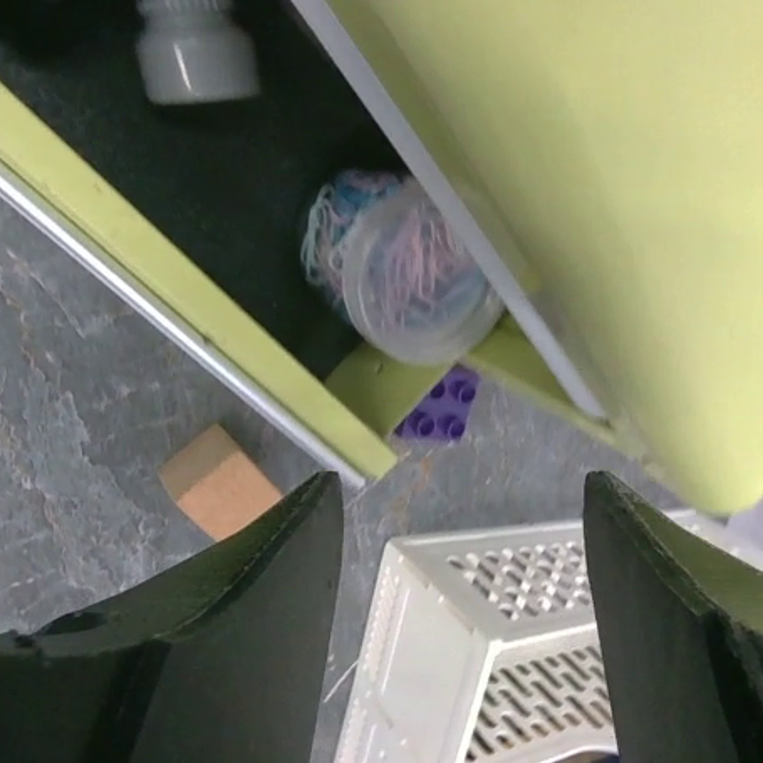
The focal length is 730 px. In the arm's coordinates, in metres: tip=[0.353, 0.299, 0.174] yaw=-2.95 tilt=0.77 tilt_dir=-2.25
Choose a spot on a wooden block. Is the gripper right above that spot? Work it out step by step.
Wooden block: pixel (220, 487)
Going straight down, the gripper lands at: (291, 364)
Offset right in the image: about -0.013 m
Offset up in the image: about -0.061 m
Image right, in the arm's axes = (cos(yaw), sin(yaw)) = (cos(-2.95), sin(-2.95)) = (-0.982, -0.190)
Image up, in the arm's axes = (-sin(yaw), cos(yaw)) = (0.190, -0.982)
Move = offset right * image right + offset up * image up = -0.013 * (-0.982, -0.190) + (-0.061) * (0.190, -0.982) = (0.001, 0.062) m
Goal = tip + move = (0.353, 0.299) + (0.001, 0.062) = (0.354, 0.361) m
Length of the move = sqrt(0.001^2 + 0.062^2) = 0.062 m
Lined up (within 0.02 m)? 0.062 >= 0.02, so no
